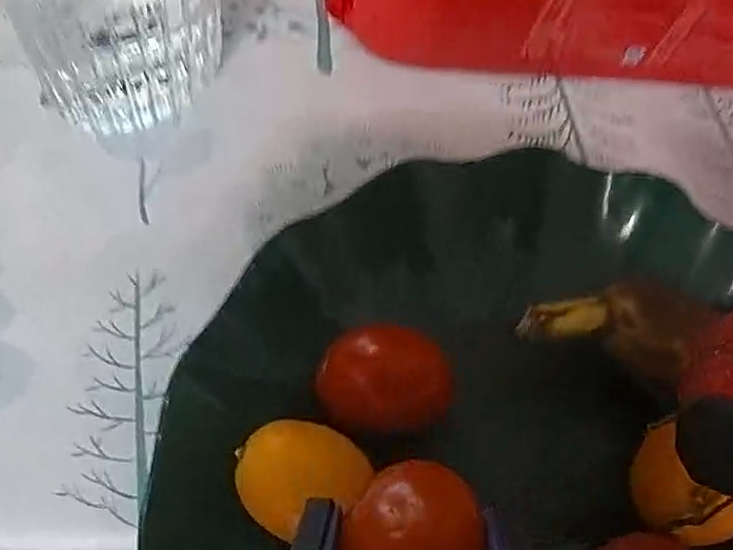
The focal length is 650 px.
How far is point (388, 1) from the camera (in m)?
0.21
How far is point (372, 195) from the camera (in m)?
0.19
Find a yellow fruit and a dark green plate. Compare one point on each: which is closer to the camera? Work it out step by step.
Yellow fruit: pixel (292, 463), depth: about 15.4 cm
Dark green plate: pixel (450, 249), depth: about 20.2 cm
Comparison: 15.4 < 20.2
Answer: yellow fruit
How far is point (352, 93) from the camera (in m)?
0.24
